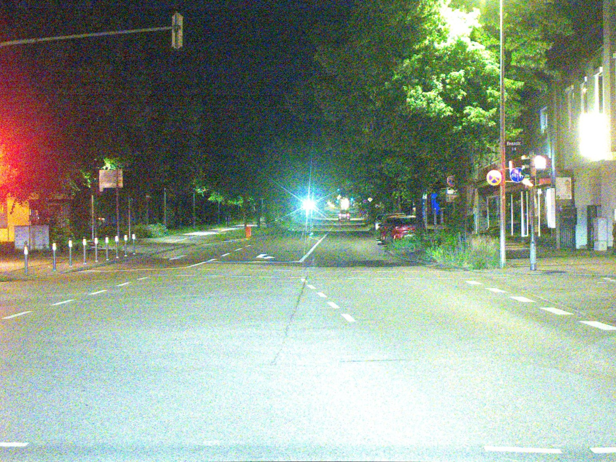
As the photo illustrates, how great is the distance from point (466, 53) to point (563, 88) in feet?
44.0

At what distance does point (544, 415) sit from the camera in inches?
396

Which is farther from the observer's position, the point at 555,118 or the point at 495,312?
the point at 555,118

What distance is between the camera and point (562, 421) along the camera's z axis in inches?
387

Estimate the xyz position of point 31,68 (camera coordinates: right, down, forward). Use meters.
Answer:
(-12.74, -7.45, 60.69)

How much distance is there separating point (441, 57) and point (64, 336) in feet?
81.2

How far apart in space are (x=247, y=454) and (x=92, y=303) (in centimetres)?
1403

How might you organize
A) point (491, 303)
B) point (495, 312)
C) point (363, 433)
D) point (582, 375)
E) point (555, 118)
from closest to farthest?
1. point (363, 433)
2. point (582, 375)
3. point (495, 312)
4. point (491, 303)
5. point (555, 118)

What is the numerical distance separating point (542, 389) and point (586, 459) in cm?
345

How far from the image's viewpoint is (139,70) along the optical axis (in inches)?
2551

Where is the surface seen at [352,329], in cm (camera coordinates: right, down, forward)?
(60, 130, 1759)

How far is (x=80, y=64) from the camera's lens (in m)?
58.6

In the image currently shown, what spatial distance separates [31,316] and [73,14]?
4149 centimetres

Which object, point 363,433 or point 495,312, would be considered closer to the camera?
point 363,433

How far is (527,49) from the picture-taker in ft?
134

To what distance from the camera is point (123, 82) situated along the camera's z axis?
58.2 m

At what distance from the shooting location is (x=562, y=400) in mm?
10829

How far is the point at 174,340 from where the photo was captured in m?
15.8

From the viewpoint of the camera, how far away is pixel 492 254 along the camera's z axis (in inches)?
1446

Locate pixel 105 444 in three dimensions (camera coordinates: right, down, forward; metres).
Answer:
(-1.34, 1.40, 8.71)

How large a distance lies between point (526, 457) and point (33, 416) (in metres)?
3.70

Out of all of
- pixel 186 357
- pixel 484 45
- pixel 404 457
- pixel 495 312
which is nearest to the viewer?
pixel 404 457

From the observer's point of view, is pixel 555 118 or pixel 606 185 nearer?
pixel 606 185
